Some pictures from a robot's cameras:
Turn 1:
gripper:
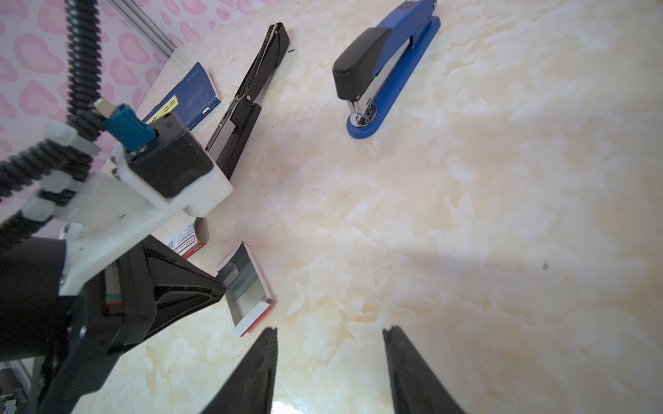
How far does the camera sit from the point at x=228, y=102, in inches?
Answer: approximately 16 inches
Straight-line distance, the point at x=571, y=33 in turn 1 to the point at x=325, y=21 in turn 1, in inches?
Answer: approximately 12 inches
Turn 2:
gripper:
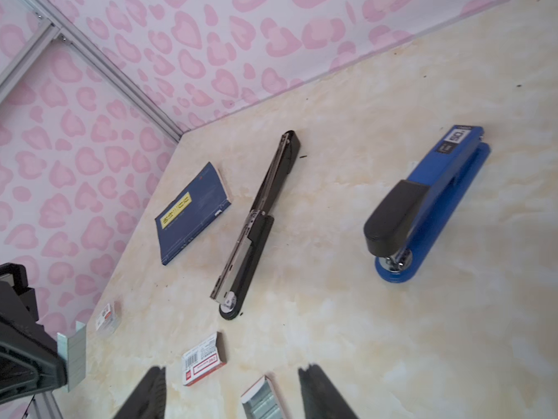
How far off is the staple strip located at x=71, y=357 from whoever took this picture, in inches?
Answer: approximately 5 inches
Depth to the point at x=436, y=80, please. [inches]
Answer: approximately 15 inches
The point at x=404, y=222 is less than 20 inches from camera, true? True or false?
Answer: true
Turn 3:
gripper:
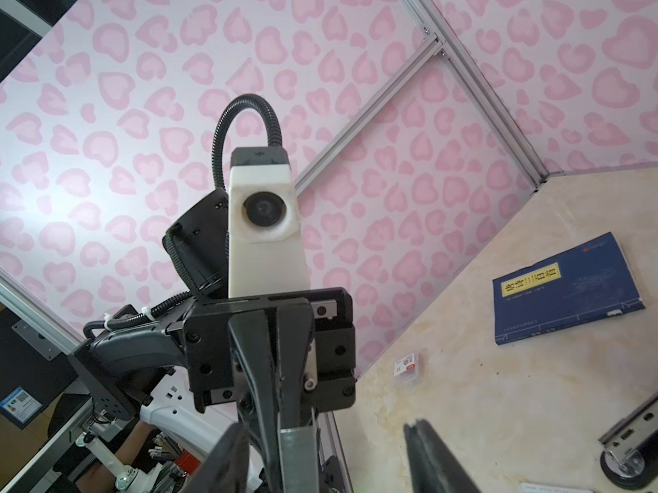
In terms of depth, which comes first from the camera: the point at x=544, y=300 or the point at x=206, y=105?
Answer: the point at x=544, y=300
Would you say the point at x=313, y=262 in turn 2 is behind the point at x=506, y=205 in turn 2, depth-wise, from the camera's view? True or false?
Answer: true
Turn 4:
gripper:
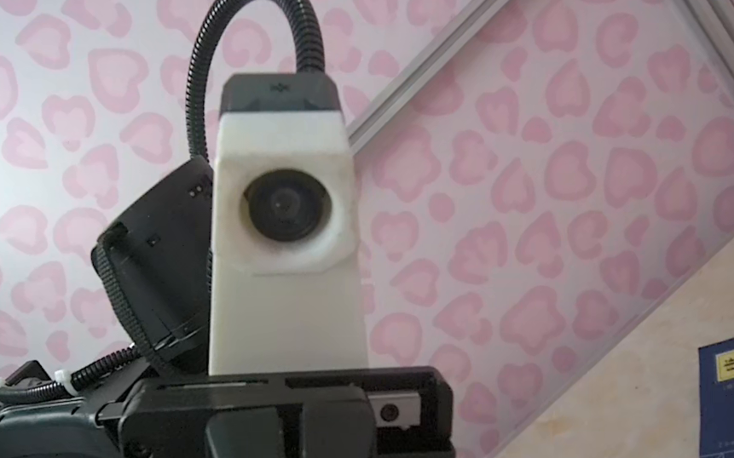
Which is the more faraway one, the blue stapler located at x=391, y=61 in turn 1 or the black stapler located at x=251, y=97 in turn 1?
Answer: the black stapler
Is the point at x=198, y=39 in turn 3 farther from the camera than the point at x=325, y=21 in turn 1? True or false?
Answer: true
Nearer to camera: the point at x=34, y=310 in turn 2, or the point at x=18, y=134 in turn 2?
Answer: the point at x=34, y=310 in turn 2
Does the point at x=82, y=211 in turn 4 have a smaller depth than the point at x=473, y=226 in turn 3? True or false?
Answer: true
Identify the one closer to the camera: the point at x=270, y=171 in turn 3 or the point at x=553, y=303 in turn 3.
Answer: the point at x=270, y=171 in turn 3
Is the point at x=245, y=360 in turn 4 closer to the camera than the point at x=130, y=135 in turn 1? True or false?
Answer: false
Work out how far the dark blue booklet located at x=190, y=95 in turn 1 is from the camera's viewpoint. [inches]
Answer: approximately 18 inches
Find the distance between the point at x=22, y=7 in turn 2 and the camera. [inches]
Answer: approximately 23 inches
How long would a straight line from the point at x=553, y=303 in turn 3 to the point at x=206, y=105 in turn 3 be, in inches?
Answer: approximately 29 inches
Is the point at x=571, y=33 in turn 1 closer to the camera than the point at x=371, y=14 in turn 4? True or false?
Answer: true
